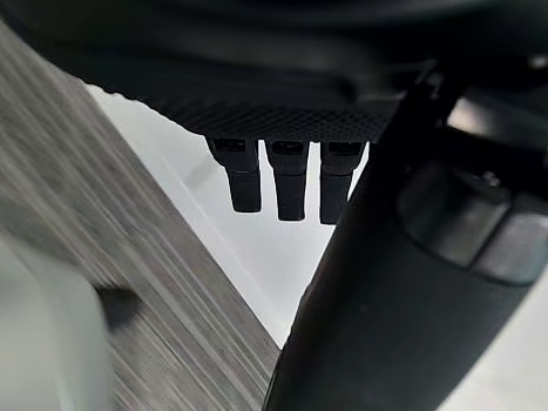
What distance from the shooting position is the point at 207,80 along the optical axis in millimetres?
56

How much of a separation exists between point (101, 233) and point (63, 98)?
215 millimetres

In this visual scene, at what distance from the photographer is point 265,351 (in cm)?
65.5

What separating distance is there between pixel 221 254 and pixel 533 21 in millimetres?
609

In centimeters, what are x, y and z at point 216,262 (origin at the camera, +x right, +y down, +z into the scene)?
(-10.4, 10.6, 65.5)

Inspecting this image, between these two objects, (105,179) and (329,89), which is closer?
(329,89)

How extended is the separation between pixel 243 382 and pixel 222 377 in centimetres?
4.2

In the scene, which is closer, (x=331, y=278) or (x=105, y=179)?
(x=331, y=278)

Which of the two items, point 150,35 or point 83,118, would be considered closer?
point 150,35

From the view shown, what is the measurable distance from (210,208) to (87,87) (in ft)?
0.918

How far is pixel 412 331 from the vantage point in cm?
5.1

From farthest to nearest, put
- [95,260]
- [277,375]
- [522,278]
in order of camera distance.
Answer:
[95,260] → [277,375] → [522,278]

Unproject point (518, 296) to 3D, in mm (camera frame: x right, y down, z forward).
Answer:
(35, 13, 46)

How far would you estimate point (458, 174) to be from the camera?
4.2cm

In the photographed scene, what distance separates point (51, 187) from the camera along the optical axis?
0.571 metres

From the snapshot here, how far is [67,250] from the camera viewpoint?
56.1cm

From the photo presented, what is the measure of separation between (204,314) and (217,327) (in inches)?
1.33

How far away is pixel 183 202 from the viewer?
615 millimetres

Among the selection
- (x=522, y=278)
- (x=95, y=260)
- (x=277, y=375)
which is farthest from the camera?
(x=95, y=260)

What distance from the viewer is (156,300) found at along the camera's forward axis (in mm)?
599

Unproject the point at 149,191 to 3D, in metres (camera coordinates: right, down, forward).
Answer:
(-0.207, -0.021, 0.630)

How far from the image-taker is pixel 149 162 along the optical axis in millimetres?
633

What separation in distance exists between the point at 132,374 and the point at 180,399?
9.0cm
